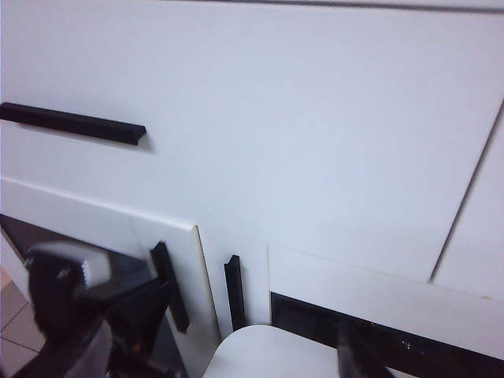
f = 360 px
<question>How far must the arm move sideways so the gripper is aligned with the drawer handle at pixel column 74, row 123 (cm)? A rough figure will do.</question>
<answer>The sideways correction needed to align the end effector with the drawer handle at pixel column 74, row 123 is 14 cm left.</answer>
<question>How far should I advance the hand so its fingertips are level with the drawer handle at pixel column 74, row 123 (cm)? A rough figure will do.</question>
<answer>The gripper's remaining advance to be level with the drawer handle at pixel column 74, row 123 is 21 cm.</answer>
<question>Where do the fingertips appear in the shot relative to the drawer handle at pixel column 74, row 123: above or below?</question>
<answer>The fingertips appear below the drawer handle at pixel column 74, row 123 in the shot.</answer>
